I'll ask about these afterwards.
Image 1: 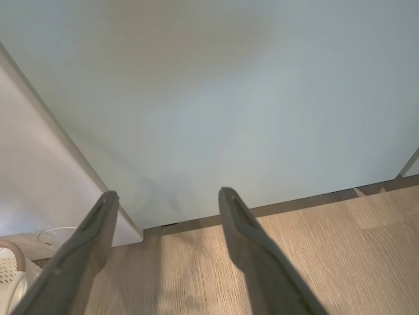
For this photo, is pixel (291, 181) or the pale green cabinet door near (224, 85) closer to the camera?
the pale green cabinet door near (224, 85)

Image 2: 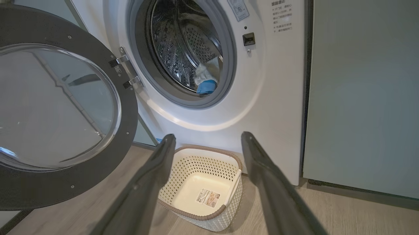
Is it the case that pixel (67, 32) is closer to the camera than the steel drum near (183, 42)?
yes

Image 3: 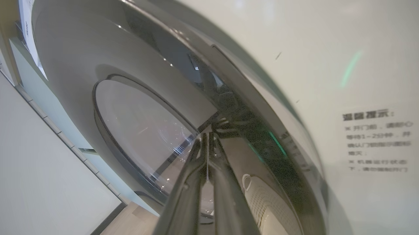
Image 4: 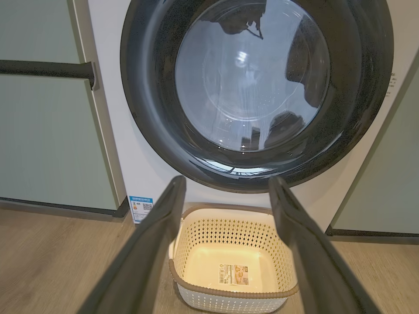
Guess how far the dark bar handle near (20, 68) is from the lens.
44.4 centimetres

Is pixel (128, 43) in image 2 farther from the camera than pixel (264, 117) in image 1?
yes

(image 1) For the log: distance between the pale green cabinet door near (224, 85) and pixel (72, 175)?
18.8 centimetres

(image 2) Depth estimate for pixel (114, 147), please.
48.9 centimetres

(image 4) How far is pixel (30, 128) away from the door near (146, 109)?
31.2 centimetres

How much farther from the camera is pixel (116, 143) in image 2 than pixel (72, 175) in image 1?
24.2 centimetres

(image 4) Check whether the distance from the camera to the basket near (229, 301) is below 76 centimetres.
yes

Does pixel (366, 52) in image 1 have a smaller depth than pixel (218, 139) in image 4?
yes

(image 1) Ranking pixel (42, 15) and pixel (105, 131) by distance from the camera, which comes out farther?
pixel (105, 131)

